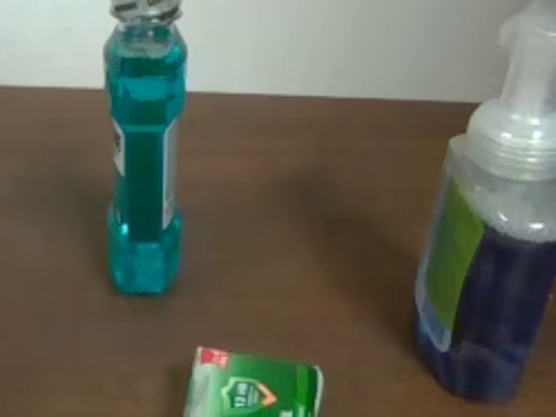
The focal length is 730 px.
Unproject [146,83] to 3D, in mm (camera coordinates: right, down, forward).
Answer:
(-59, -56, 318)

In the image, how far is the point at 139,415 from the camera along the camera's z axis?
1.041 feet

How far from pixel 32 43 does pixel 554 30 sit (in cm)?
43.8

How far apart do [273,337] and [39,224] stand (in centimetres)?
16.6

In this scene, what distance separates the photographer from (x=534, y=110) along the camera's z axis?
0.982 feet

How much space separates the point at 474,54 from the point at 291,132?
18.6 cm

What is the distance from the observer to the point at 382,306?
1.306 feet

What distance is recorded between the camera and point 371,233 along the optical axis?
45.9 centimetres

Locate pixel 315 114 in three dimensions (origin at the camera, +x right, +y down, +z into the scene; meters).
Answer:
(0.031, -0.079, 0.606)

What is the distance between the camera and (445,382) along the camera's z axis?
34.6 cm

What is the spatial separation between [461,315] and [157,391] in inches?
5.51

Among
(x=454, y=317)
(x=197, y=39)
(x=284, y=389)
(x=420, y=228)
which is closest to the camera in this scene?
(x=284, y=389)

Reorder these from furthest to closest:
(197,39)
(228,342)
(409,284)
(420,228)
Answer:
(197,39), (420,228), (409,284), (228,342)

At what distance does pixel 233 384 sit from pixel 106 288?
0.406ft

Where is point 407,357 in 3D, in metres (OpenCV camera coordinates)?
(0.064, 0.074, 0.365)

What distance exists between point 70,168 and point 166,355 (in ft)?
0.641

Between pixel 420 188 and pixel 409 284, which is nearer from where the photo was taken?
pixel 409 284

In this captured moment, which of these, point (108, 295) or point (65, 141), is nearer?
point (108, 295)

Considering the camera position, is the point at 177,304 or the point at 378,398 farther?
the point at 177,304

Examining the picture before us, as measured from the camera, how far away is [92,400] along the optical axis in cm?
32.2

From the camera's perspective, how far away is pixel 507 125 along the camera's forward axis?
0.302 meters

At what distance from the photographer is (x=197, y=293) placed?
0.392 m

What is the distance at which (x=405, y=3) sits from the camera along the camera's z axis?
60.0 cm
